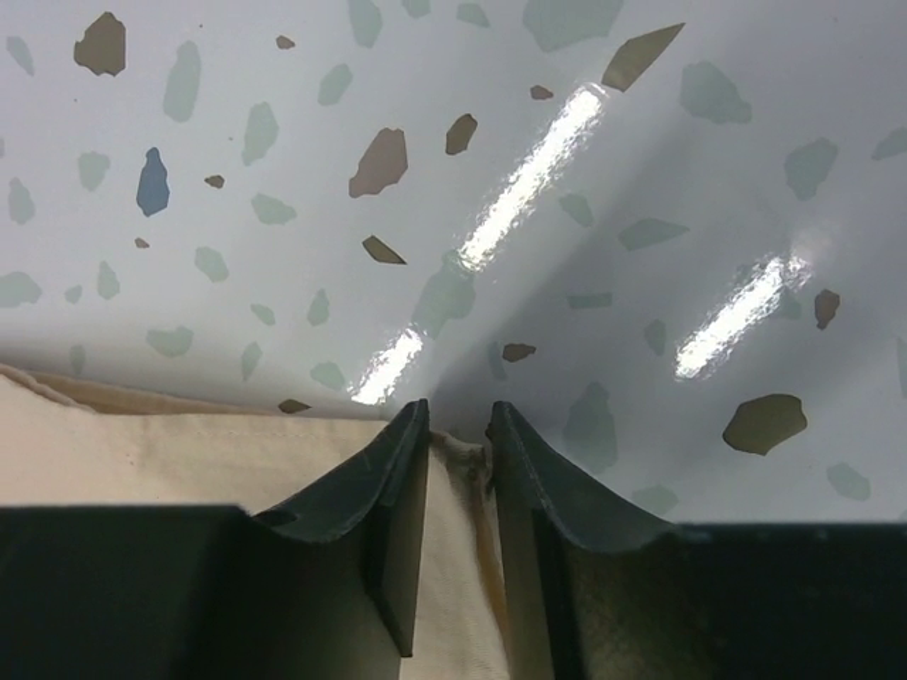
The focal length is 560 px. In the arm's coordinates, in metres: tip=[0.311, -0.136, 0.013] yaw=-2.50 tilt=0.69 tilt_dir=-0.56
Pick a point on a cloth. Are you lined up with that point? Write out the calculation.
Cloth: pixel (80, 442)
Where the gripper would land, going straight down: (465, 409)
Offset right in the picture ≈ -0.135 m
Offset up in the picture ≈ -0.023 m
Picture right, in the arm's axes = (cos(yaw), sin(yaw)) = (cos(-2.50), sin(-2.50)) = (-0.801, -0.598)
Picture up, in the arm's axes = (-sin(yaw), cos(yaw)) = (0.598, -0.801)
Move = offset right × picture right + offset up × picture up = -0.135 × (-0.801, -0.598) + (-0.023) × (0.598, -0.801) = (0.094, 0.099) m
Goal = tip + move = (0.311, -0.136) + (0.094, 0.099) = (0.405, -0.037) m
Distance to move = √(0.094² + 0.099²) = 0.137 m
Lined up (within 0.02 m)? 0.137 ≥ 0.02, so no
